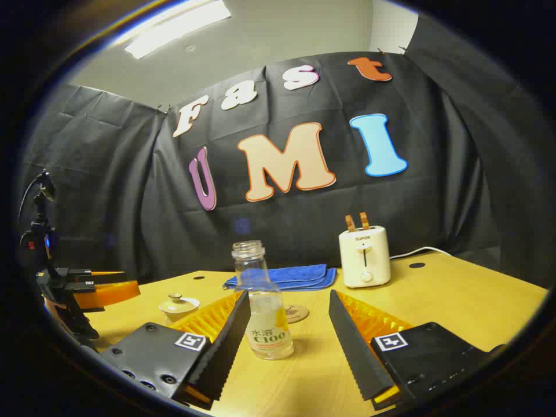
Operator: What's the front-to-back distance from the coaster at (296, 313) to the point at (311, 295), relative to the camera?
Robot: The point at (311, 295) is farther by 0.112 metres.
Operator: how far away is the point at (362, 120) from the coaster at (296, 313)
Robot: Looks like 0.777 metres.
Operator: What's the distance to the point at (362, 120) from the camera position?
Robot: It's about 0.619 metres away.
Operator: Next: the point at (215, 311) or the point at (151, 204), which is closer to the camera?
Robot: The point at (215, 311) is closest.
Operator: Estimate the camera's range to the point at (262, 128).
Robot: About 0.791 metres.
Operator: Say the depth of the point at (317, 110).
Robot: 0.699 metres or so.
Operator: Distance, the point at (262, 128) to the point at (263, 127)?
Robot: Just about 0.007 metres.
